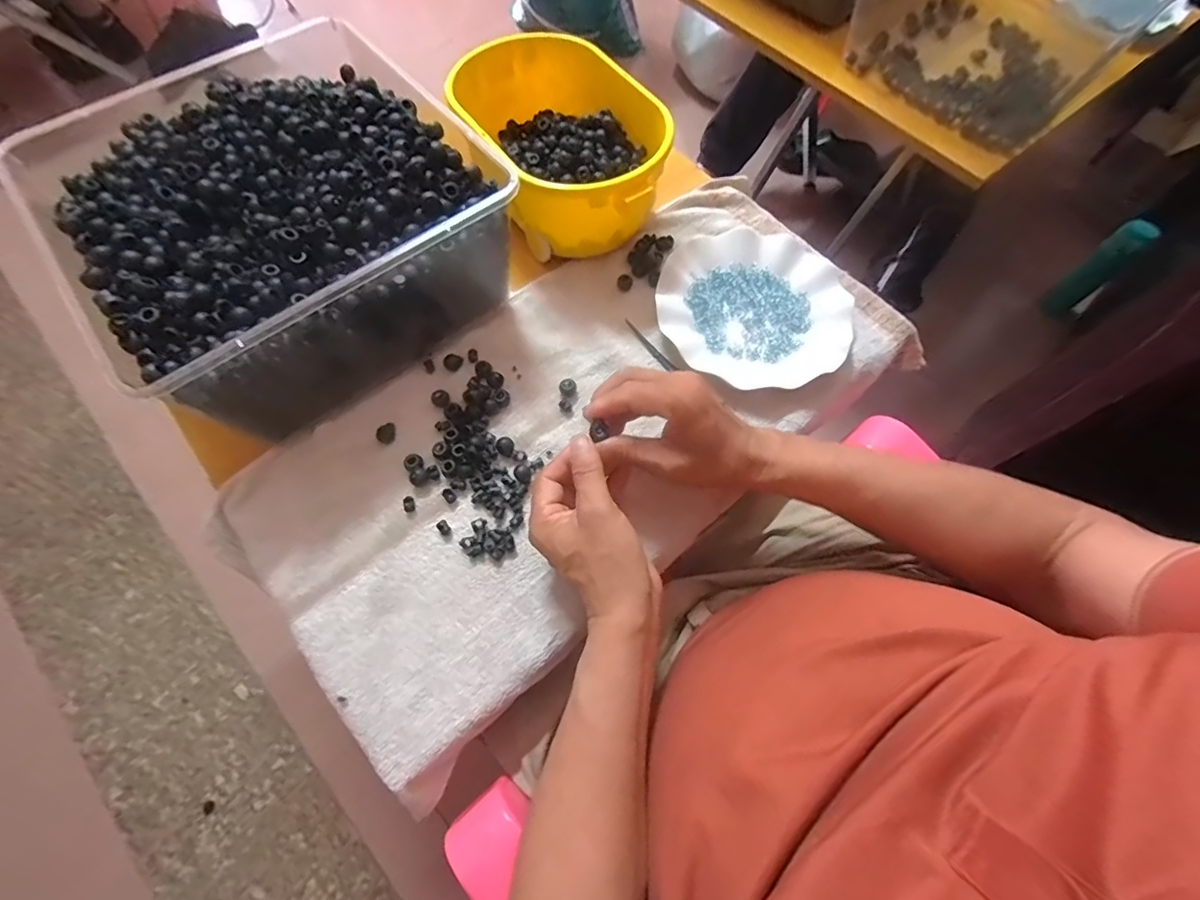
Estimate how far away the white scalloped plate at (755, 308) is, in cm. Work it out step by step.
Edges: (654, 300), (854, 300)
Physical size ≈ 19.7 cm
Size in pixels = 854 − 654 = 200 px
Focal length ≈ 520 px
Depth = focal length × physical size / size in pixels = 520 × 19.7 / 200 = 51.2 cm
